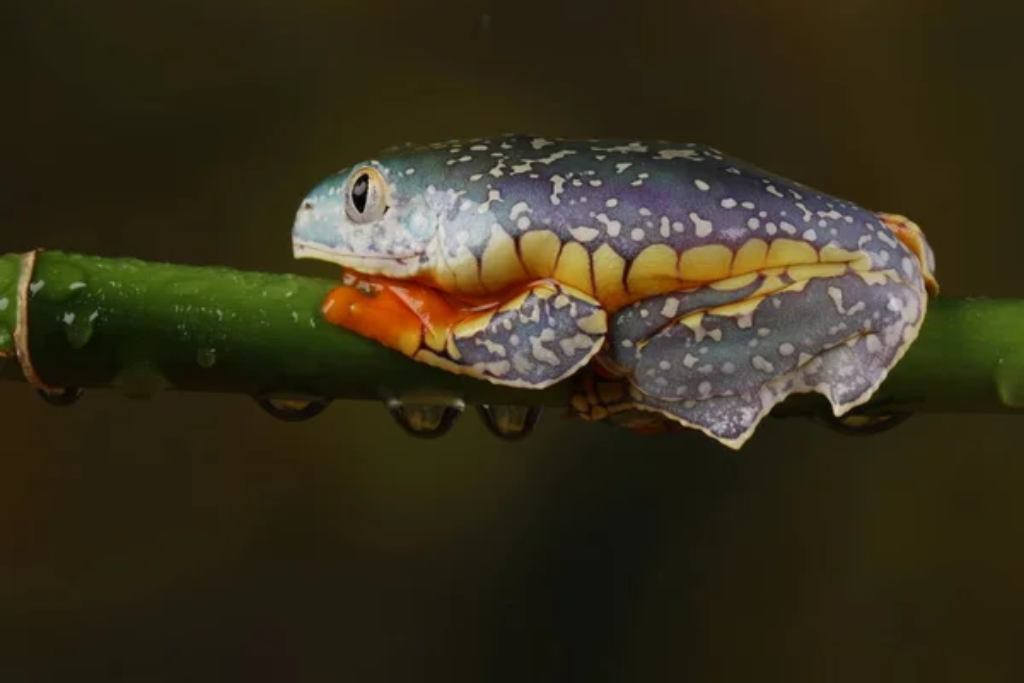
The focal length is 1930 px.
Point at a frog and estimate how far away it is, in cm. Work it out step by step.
Pixel: (620, 277)
Edges: (292, 231), (922, 318)
Apparent size = √((922 − 292)² + (318 − 231)²) = 636 px
Real size ≈ 5.8 cm
Distance = focal length × real size ÷ apparent size = 1930 × 5.8 ÷ 636 = 17.6 cm
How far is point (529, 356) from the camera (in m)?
0.171
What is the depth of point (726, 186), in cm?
17.8
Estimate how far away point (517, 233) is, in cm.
17.5
